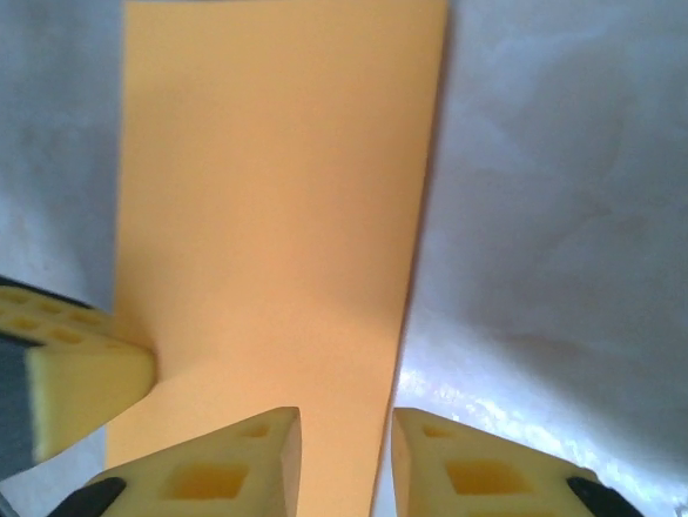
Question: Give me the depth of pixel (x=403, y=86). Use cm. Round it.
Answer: Depth: 11 cm.

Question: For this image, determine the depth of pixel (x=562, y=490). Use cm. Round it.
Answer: Estimated at 6 cm.

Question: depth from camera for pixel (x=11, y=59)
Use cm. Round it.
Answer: 24 cm, roughly.

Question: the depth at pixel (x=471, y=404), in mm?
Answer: The depth is 117 mm.

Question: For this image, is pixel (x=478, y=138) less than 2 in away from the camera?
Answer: nope

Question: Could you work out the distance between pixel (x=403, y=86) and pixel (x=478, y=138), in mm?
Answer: Somewhere around 23 mm.

